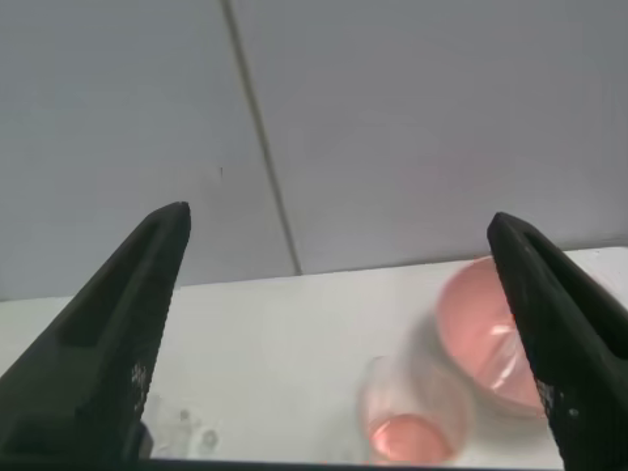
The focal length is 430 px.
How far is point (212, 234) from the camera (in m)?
0.473
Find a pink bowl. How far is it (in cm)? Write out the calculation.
Location: (476, 325)
Edges: (458, 274), (503, 407)
Apparent span = sqrt((503 - 458)^2 + (407 - 274)^2) = 140 px
Actual span ≈ 11.8 cm
Distance = focal length * actual span / apparent span = 430 * 11.8 / 140 = 36.2 cm
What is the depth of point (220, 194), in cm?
43.4
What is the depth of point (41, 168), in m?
0.415
